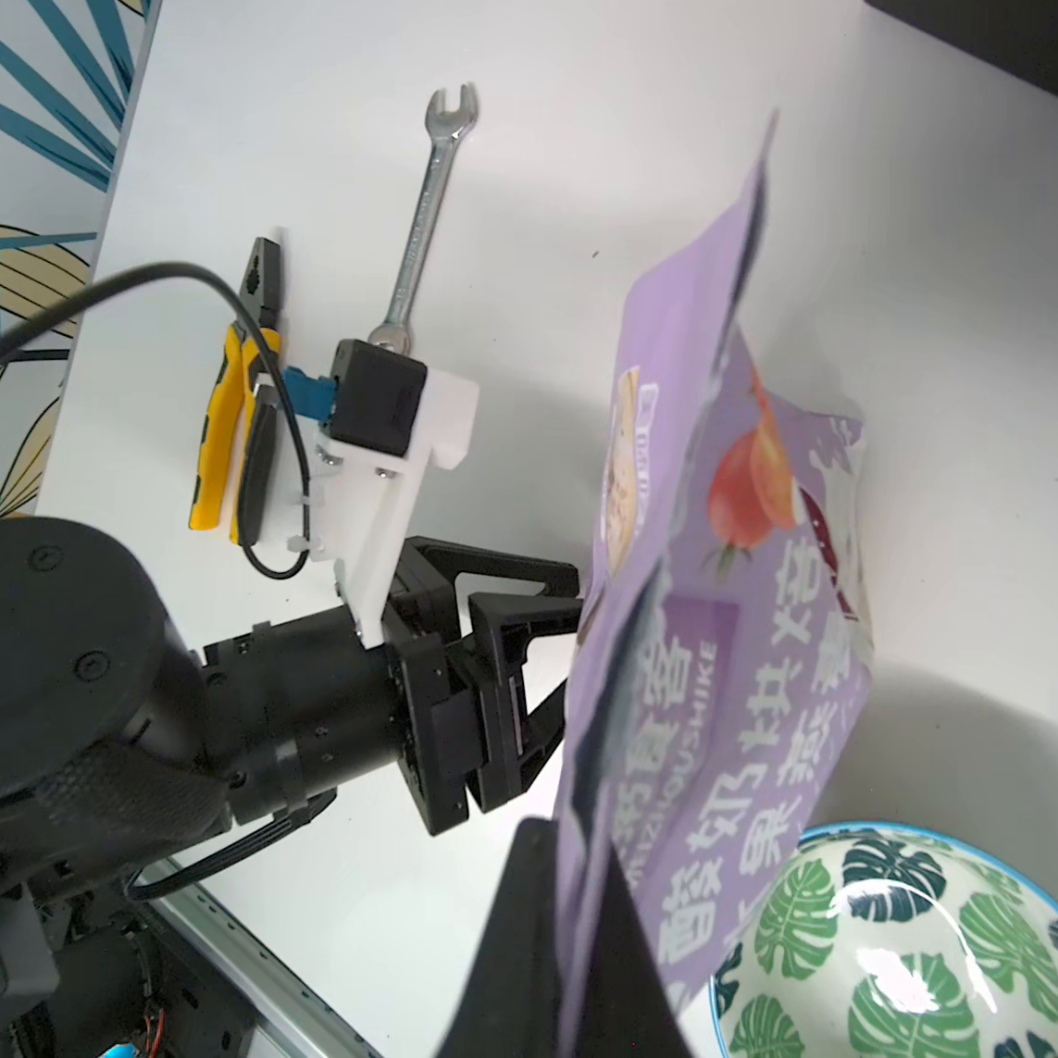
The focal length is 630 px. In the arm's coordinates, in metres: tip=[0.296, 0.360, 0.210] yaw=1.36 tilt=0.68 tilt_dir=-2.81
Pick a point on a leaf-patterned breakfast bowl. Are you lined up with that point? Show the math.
Leaf-patterned breakfast bowl: pixel (902, 952)
Where the gripper would land if it went straight down: (731, 664)
Offset right in the image ≈ 0.063 m
Offset up in the image ≈ -0.100 m
Image right, in the arm's axes = (cos(yaw), sin(yaw)) = (cos(1.36), sin(1.36)) = (0.209, 0.978)
Image up, in the arm's axes = (-sin(yaw), cos(yaw)) = (-0.978, 0.209)
Move = offset right · image right + offset up · image up = 0.063 · (0.209, 0.978) + (-0.100) · (-0.978, 0.209) = (0.111, 0.041) m
Target = tip + move = (0.296, 0.360) + (0.111, 0.041) = (0.407, 0.401) m
Distance to move = √(0.111² + 0.041²) = 0.118 m
Lined up (within 0.02 m)? 0.118 ≥ 0.02, so no
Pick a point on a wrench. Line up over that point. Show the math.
Wrench: pixel (446, 126)
Where the gripper would land if it went straight down: (731, 664)
Offset right in the image ≈ -0.144 m
Offset up in the image ≈ 0.264 m
Image right, in the arm's axes = (cos(yaw), sin(yaw)) = (cos(1.36), sin(1.36)) = (0.209, 0.978)
Image up, in the arm's axes = (-sin(yaw), cos(yaw)) = (-0.978, 0.209)
Move = offset right · image right + offset up · image up = -0.144 · (0.209, 0.978) + 0.264 · (-0.978, 0.209) = (-0.288, -0.086) m
Target = tip + move = (0.296, 0.360) + (-0.288, -0.086) = (0.008, 0.274) m
Distance to move = √((-0.288)² + (-0.086)²) = 0.301 m
Lined up already (within 0.02 m)? 0.301 ≥ 0.02, so no
